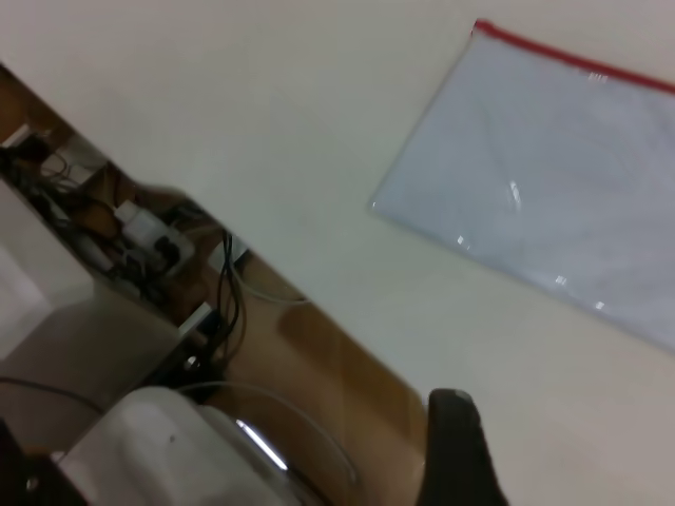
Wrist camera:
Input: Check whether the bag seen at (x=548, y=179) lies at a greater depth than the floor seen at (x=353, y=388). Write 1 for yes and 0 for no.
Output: 0
